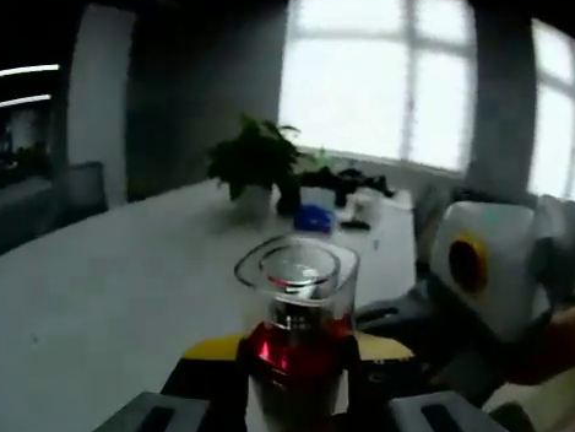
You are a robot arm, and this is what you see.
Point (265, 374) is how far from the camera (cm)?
9.6 cm.
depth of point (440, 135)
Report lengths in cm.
181.7 cm.
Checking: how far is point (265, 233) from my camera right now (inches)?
32.9 in.
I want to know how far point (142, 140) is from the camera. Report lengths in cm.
282.3 cm.
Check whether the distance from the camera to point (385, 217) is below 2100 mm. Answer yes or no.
Yes.
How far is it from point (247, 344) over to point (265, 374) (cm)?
1.6 cm.
